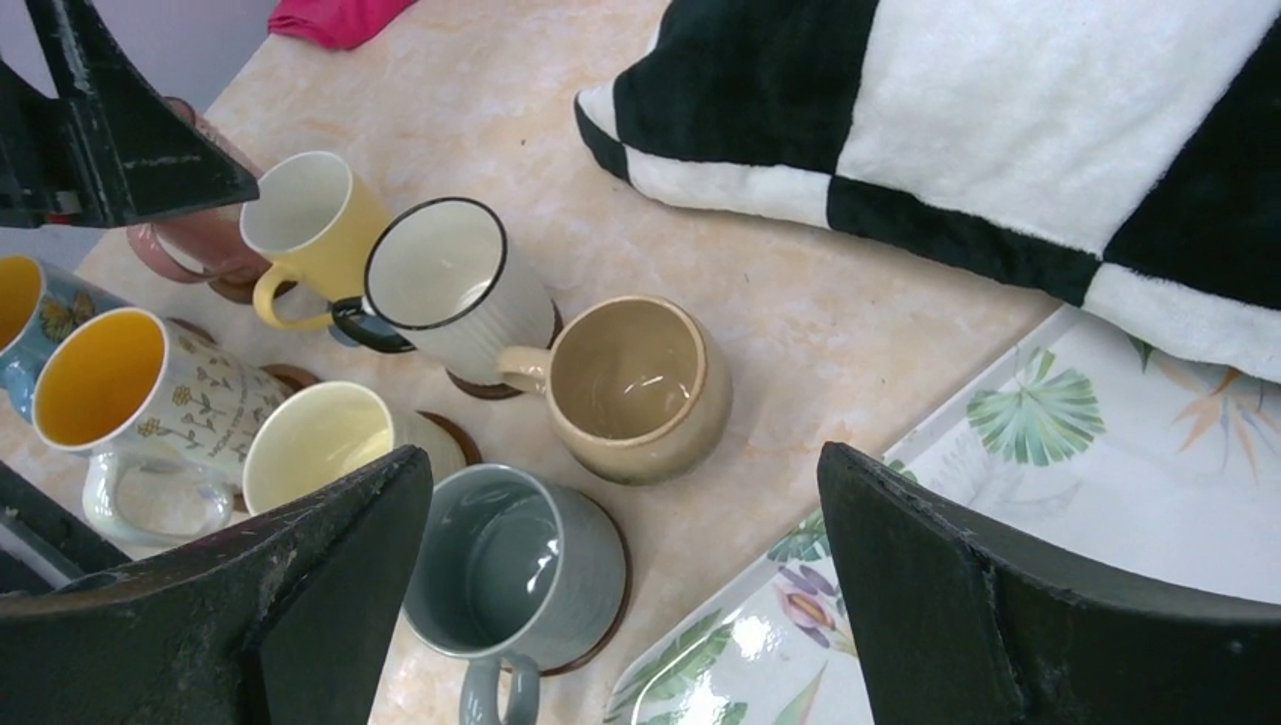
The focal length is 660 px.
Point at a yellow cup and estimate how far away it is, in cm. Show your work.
Pixel: (313, 189)
Endpoints: (254, 292), (364, 182)
Span in pixels = √((364 - 254)² + (292 - 182)²) = 156 px
True span ≈ 9.7 cm
Distance = focal length × true span / span in pixels = 660 × 9.7 / 156 = 41.0 cm
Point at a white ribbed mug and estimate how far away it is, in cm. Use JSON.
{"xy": [455, 290], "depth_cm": 43.2}
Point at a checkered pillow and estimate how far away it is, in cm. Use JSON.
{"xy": [1034, 139], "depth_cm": 30.5}
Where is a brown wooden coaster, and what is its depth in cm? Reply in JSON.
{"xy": [469, 444], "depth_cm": 43.8}
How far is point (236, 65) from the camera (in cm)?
69.2
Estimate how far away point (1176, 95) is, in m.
0.267
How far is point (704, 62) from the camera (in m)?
0.369
